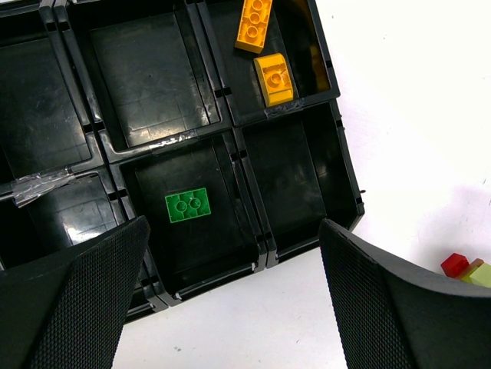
If you tore the picture into two strips with a vertical tear separating the orange lego at (256, 11) from the yellow-green block at (481, 277), which strip would the orange lego at (256, 11) be on, the left or right strip?
left
If the orange lego at (256, 11) were turned to face the yellow-green block at (481, 277), would it be facing to the left or right in the photo?
right
Which of the orange lego at (256, 11) or the yellow-green block at (481, 277) sits with a smaller gap to the image's upper border?
the orange lego
